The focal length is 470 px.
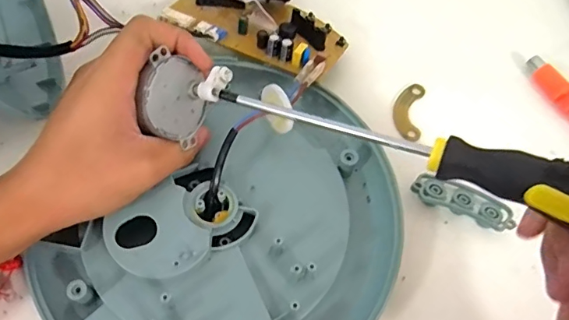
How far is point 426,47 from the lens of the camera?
0.409m

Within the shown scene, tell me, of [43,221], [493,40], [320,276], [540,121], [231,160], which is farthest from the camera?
[493,40]

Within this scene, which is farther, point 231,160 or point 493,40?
point 493,40

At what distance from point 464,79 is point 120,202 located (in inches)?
11.22

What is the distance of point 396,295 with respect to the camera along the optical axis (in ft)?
1.029

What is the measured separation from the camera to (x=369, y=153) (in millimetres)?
342

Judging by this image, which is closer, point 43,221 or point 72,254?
point 43,221

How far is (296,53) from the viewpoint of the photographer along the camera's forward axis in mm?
354

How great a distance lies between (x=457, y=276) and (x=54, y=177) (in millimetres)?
263

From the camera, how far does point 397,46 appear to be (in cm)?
40.8

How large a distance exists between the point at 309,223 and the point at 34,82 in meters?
0.234

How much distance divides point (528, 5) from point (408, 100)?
0.497 feet

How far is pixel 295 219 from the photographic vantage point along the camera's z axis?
312 millimetres

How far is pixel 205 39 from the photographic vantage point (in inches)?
14.26

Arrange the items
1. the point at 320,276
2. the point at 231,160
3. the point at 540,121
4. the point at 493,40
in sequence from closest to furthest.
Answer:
the point at 320,276
the point at 231,160
the point at 540,121
the point at 493,40

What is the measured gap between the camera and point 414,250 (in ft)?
1.085

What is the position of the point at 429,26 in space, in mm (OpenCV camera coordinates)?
(121, -111, 421)

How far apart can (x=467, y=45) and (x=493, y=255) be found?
0.181 m

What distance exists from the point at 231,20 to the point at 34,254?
9.25 inches

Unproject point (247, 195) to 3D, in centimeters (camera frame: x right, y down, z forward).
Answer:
(-2.5, 2.4, 31.2)

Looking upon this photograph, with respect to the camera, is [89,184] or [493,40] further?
[493,40]

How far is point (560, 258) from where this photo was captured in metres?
0.230

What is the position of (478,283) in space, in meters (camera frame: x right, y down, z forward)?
(0.129, 0.083, 0.318)
